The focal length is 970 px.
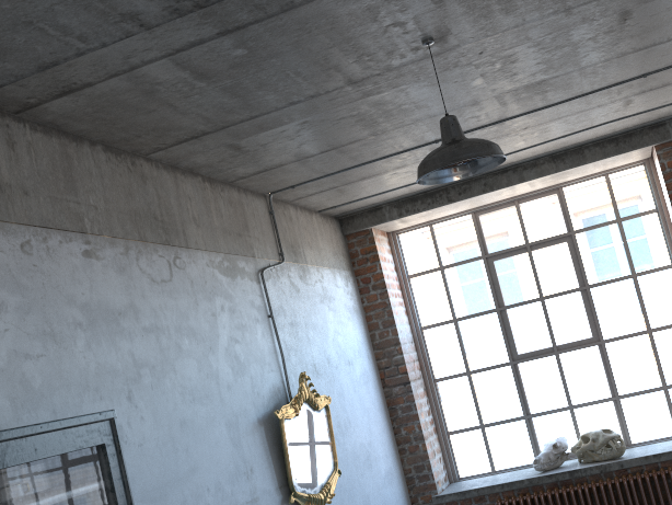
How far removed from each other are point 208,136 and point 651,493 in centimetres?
571

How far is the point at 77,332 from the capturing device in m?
4.91

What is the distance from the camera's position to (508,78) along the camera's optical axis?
6613 mm

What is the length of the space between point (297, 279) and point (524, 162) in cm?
285

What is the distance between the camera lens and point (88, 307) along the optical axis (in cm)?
508

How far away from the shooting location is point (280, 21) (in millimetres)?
4609

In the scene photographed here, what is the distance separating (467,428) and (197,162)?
17.4 ft

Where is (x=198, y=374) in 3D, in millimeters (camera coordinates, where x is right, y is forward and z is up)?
(-876, 6131, -775)

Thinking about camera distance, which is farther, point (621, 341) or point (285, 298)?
point (621, 341)

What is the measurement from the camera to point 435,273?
1096cm

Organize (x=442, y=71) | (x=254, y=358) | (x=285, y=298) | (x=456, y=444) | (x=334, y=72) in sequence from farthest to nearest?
(x=456, y=444), (x=285, y=298), (x=254, y=358), (x=442, y=71), (x=334, y=72)

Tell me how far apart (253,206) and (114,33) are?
489cm

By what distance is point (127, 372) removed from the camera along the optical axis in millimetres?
5285

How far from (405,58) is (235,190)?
2.44 meters

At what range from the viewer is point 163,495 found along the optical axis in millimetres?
5288

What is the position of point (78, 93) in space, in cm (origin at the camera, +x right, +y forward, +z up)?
(-130, 486, 80)

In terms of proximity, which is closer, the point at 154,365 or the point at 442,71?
the point at 154,365

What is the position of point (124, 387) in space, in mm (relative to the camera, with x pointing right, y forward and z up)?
(-1152, 5207, -732)

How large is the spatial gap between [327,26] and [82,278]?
1.83 metres

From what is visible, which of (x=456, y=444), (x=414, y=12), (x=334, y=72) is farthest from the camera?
(x=456, y=444)

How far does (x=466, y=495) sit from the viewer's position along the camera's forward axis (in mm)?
9843

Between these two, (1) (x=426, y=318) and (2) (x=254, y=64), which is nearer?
(2) (x=254, y=64)

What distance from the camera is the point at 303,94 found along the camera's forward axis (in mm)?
5824
